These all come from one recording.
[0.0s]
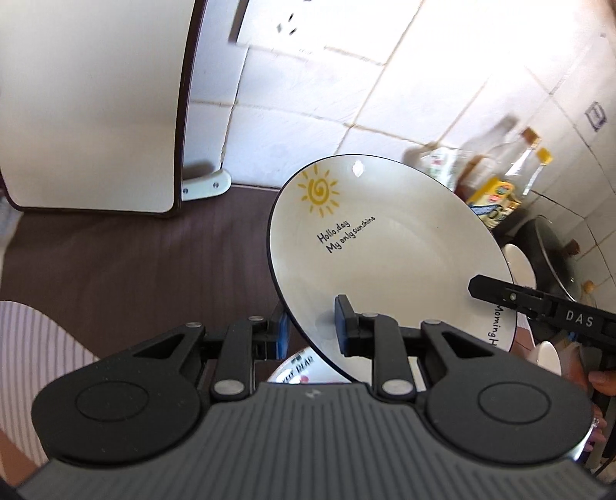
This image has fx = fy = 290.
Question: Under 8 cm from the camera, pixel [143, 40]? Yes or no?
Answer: No.

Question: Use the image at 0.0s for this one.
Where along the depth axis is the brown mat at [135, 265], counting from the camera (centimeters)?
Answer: That's 28.4 cm.

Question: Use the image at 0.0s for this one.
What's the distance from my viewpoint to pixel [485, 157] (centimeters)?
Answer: Estimated at 41.9 cm.

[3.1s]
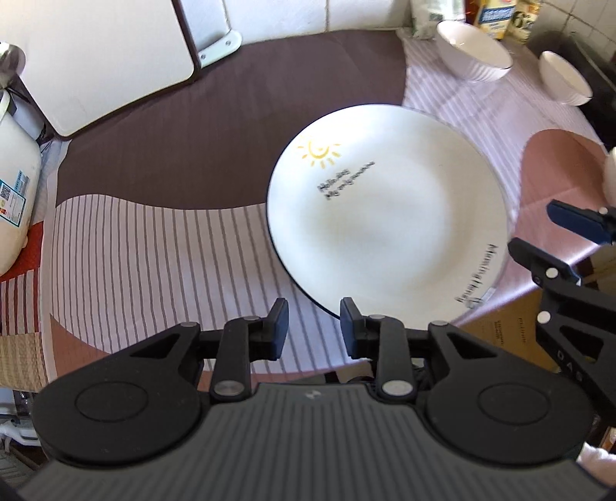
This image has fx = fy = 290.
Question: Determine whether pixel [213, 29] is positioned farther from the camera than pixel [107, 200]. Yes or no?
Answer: Yes.

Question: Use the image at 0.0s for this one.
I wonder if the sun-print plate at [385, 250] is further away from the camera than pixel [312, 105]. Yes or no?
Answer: No.

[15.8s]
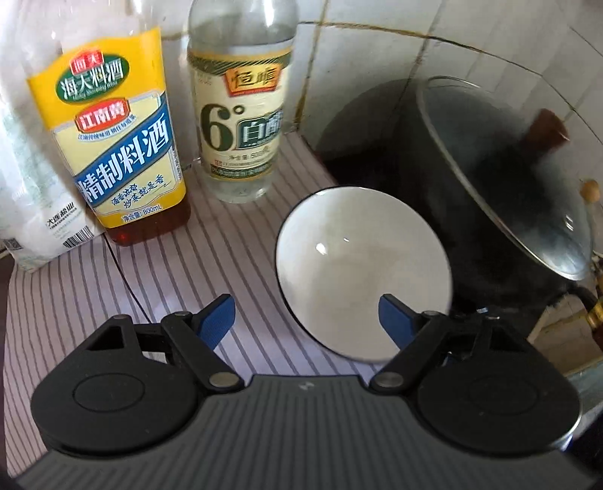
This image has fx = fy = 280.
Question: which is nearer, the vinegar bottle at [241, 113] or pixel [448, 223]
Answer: The vinegar bottle at [241, 113] is nearer.

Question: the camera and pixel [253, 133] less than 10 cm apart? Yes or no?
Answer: No.

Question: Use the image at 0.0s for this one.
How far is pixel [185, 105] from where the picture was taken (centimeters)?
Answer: 23.5 cm.

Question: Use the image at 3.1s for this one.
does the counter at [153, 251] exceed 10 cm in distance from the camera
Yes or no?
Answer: Yes.

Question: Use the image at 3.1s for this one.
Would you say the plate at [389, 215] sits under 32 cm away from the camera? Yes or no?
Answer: Yes.

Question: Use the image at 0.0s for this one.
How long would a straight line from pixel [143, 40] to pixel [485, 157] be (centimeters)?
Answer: Roughly 51.1 cm.

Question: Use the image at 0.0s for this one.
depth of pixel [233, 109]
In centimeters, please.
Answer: The camera is 30.1 cm from pixel [233, 109].

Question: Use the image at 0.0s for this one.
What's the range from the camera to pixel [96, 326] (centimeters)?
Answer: Around 23.1 cm.

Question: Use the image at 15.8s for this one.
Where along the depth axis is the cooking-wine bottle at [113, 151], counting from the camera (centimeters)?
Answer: It's 12.6 cm away.

